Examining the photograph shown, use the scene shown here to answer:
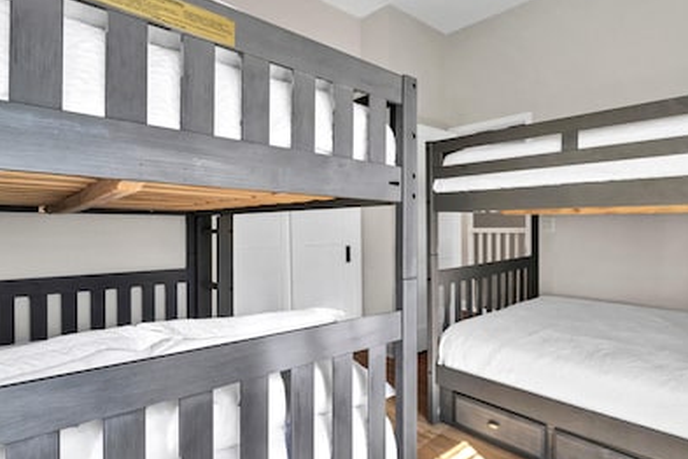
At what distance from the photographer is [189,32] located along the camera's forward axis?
84cm

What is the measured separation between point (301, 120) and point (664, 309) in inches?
103

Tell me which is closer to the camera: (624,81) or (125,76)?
(125,76)

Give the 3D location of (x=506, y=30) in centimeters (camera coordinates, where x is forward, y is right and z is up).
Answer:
(317, 138, 168)

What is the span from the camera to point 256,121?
3.09ft

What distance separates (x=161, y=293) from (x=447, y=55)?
3052 mm

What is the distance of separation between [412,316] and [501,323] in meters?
1.16

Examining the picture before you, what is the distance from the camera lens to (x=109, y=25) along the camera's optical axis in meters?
0.78

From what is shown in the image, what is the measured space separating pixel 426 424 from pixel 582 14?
2.96m

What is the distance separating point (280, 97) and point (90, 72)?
0.37m

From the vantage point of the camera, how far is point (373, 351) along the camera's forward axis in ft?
3.76

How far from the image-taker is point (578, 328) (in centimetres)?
199

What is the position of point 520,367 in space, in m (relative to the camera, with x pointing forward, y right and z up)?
(1.77, 0.81, -0.61)

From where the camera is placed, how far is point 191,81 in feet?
2.83

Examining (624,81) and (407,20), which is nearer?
(624,81)

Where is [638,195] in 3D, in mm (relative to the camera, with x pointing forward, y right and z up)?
(1393, 1130, 131)

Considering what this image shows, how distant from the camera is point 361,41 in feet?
11.2

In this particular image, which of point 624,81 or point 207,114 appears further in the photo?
point 624,81

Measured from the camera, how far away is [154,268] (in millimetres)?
2449

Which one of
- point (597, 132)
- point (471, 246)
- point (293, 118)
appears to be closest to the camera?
point (293, 118)

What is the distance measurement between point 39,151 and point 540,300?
2791mm

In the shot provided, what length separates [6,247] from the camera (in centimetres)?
211

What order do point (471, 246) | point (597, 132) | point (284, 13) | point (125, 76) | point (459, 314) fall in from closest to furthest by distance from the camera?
1. point (125, 76)
2. point (597, 132)
3. point (459, 314)
4. point (284, 13)
5. point (471, 246)
